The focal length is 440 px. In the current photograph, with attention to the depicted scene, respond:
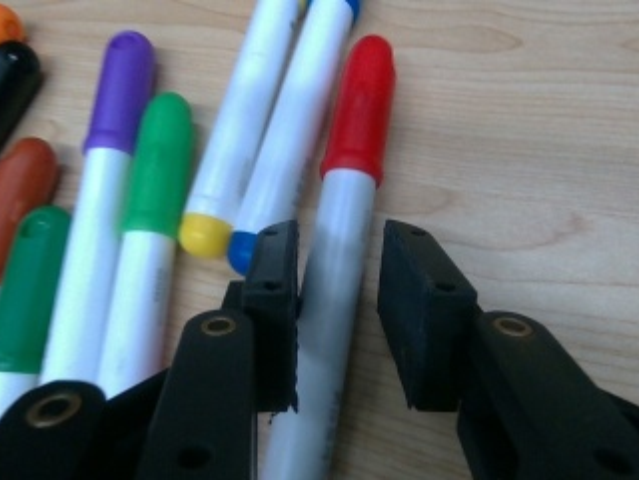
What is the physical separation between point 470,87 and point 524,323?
3.52 inches

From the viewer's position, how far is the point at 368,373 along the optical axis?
0.112 meters

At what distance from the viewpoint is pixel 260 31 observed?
0.443ft

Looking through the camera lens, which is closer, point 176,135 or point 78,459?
point 78,459

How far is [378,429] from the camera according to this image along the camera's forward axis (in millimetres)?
107

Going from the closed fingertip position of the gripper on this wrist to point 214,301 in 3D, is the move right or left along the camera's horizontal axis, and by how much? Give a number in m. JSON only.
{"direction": "left", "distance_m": 0.033}

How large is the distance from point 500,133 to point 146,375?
119mm

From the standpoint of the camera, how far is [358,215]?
0.115m

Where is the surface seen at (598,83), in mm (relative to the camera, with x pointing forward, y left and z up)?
(133, -83, 47)

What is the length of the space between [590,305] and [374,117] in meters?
0.074

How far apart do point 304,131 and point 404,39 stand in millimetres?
53

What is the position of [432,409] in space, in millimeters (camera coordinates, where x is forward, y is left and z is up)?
(81, -21, -31)

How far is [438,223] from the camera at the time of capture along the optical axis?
0.123 meters

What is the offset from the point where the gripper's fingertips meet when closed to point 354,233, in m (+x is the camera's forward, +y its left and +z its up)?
(0.000, -0.006, 0.008)

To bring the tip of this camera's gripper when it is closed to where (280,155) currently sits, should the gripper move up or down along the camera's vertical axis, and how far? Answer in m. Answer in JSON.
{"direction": "up", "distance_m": 0.030}

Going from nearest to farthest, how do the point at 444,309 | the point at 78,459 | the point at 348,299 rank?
the point at 78,459 < the point at 444,309 < the point at 348,299

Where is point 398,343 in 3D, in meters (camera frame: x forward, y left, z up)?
(0.086, -0.015, -0.020)

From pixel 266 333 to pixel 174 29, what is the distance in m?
0.135

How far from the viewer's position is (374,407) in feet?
0.358

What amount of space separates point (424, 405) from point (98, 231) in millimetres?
95

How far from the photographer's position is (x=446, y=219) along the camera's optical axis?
12.4 cm

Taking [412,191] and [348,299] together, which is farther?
[412,191]

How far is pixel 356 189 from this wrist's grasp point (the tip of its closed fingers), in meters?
0.021

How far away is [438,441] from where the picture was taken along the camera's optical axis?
0.346 ft

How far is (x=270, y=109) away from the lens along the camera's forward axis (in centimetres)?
13.0

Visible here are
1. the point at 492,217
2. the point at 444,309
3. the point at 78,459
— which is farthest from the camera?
the point at 492,217

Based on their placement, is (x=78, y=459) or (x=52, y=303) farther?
(x=52, y=303)
